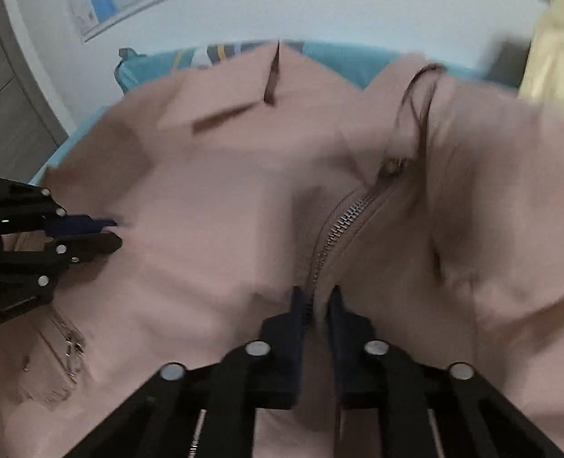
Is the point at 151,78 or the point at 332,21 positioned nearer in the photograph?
the point at 332,21

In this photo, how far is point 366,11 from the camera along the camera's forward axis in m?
0.172

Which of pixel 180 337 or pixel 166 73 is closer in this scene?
pixel 180 337

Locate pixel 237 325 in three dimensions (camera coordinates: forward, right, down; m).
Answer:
(0.124, -0.022, 0.045)

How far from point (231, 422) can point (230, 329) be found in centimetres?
7.4

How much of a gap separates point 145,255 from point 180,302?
40 mm

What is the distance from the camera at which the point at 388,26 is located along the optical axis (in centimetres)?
17.3

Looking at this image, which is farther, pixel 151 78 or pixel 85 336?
pixel 151 78

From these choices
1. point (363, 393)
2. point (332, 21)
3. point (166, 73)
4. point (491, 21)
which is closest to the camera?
point (363, 393)

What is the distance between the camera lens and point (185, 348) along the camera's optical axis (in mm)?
120

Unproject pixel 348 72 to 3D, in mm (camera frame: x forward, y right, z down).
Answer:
(211, 54, -136)

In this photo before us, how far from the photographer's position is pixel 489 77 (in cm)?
15.1

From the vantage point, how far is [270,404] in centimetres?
6.5

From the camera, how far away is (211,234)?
149 millimetres

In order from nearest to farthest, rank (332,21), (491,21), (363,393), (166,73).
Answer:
(363,393) → (491,21) → (332,21) → (166,73)

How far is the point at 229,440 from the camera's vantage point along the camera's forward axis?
4.6cm

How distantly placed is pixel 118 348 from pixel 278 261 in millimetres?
100

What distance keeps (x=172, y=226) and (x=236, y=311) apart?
0.065 m

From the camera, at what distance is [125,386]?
0.356 ft

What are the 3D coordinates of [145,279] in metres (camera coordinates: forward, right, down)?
(0.144, -0.078, 0.028)

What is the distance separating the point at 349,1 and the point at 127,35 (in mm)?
413

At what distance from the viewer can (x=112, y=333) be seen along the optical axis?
126 mm

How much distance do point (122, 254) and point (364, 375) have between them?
6.02 inches
